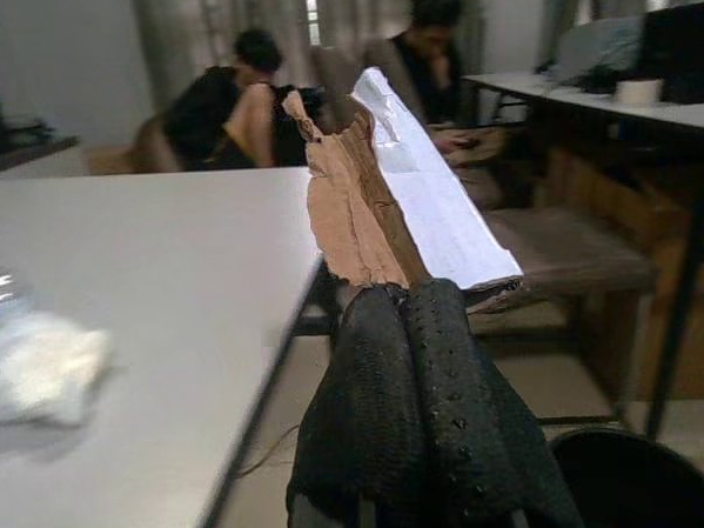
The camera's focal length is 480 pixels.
The spot at pixel (383, 420) further away than the strip located at (384, 194)?
Answer:
No.
From this vantage point, how far off is the spot at pixel (349, 343)? A rough figure will do.
Answer:
8 centimetres.
Which one is more distant from the lens: the spot at pixel (210, 343) or the spot at pixel (382, 175)?
Answer:
The spot at pixel (210, 343).
Less than 9.8 centimetres from the camera: is that where the spot at pixel (212, 520) is?
Answer:
No.
What's the range from the camera to the spot at pixel (41, 406)? A rough figure will do.
Answer:
24 centimetres.
Measure the straight-line distance from the spot at pixel (383, 420) to the strip located at (384, 194). A rough figure will do.
Answer:
9 centimetres.
